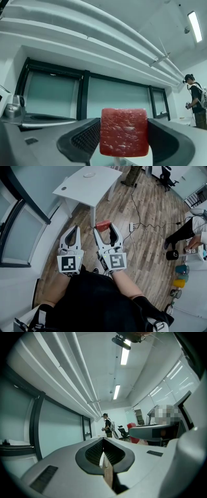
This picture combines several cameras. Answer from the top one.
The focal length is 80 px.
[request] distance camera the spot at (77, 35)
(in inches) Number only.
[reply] 36.6
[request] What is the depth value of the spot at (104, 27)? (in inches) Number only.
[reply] 35.8
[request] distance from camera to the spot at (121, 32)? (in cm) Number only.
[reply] 79.6
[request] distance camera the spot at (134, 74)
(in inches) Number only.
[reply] 52.8
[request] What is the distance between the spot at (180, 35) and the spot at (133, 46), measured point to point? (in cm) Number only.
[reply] 244.8
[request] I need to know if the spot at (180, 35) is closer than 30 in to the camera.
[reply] no
